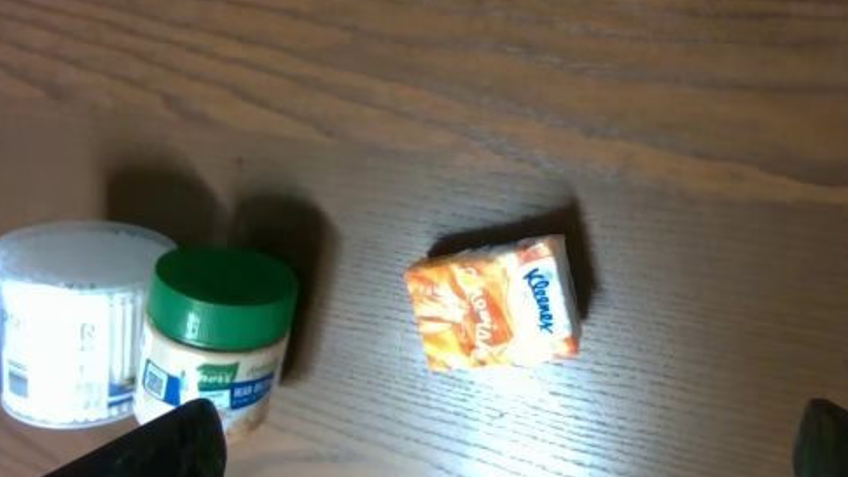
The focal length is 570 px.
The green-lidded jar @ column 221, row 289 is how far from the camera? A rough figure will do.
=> 26 centimetres from the camera.
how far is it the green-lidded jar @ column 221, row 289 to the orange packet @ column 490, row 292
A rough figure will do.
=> Straight line: 13 centimetres.
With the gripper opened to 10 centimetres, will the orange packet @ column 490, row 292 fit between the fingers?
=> yes
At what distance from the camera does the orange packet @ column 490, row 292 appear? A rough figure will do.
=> That's 25 centimetres.
